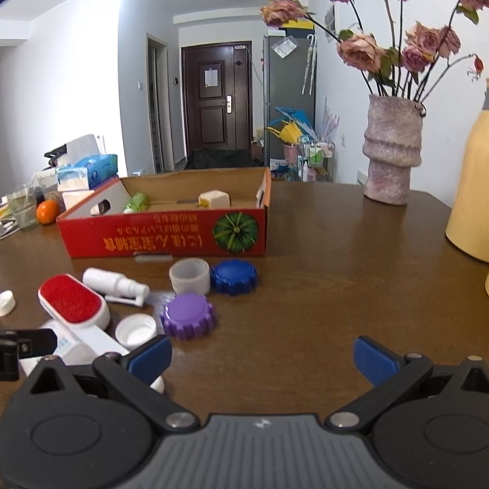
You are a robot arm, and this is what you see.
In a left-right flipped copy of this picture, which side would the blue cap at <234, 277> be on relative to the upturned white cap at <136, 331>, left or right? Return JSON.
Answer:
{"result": "left"}
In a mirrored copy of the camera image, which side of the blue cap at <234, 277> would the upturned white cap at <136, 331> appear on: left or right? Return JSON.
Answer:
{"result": "right"}
